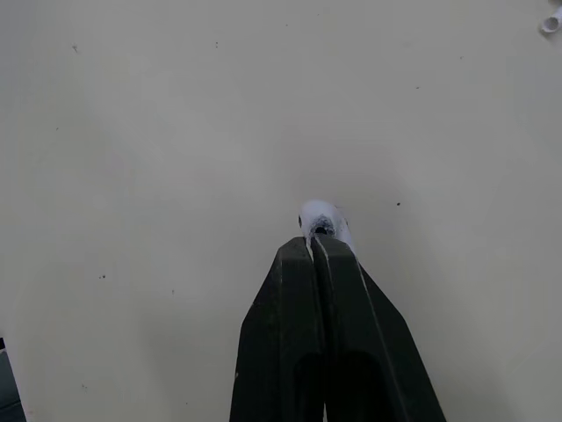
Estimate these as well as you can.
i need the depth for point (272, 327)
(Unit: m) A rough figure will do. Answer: The camera is 0.06m from point (272, 327).
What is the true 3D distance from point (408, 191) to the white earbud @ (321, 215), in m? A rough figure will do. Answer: About 0.03m apart.
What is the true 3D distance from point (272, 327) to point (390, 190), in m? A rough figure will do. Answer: Around 0.07m, point to point.
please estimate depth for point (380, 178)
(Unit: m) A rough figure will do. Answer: Depth: 0.11m.
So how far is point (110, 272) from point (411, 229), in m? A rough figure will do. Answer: 0.10m or so.
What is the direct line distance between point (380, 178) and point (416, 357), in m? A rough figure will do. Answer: Roughly 0.06m.
